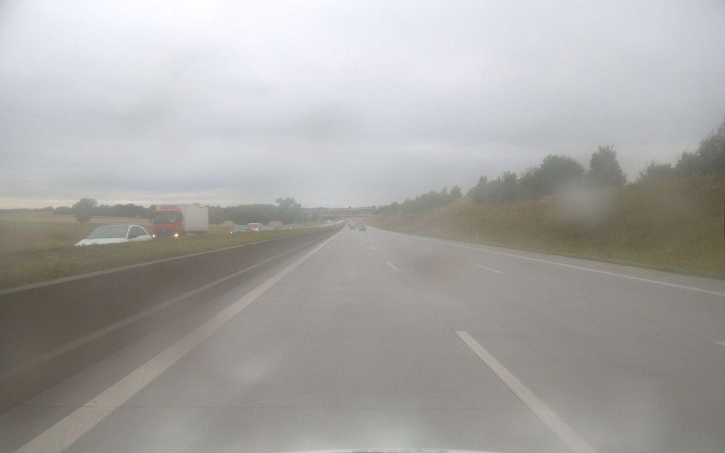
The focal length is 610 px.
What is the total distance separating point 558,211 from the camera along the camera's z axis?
5966 centimetres

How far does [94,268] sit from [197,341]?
5.83 ft

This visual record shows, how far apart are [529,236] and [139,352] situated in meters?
49.2

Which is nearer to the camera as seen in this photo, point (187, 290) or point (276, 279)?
point (187, 290)

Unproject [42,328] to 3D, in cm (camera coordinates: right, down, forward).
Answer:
(-298, 92, 557)

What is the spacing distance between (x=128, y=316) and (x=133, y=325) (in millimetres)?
148

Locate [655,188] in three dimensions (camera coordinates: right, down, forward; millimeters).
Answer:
(22185, -2563, 47073)

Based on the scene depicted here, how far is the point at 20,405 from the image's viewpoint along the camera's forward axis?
5028 millimetres

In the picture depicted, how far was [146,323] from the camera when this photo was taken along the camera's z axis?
26.6ft

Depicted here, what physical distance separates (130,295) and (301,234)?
28523 millimetres

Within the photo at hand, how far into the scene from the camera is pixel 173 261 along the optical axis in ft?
32.5

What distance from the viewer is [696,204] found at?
35.8 metres

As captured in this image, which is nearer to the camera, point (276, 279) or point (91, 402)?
point (91, 402)

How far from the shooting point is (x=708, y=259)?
26.4 meters

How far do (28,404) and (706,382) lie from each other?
6.27 metres

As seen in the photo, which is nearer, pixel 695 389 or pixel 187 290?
pixel 695 389

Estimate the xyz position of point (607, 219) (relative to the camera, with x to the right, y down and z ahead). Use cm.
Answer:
(1724, -26, 4395)

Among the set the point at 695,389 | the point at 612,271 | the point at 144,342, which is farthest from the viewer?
the point at 612,271

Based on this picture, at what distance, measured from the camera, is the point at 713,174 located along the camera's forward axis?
3992cm

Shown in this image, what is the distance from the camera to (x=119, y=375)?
20.0 ft

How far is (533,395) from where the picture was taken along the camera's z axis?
5591mm

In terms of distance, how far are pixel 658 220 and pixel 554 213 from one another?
23545 mm

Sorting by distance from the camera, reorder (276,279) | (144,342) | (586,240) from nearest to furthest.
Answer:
(144,342)
(276,279)
(586,240)
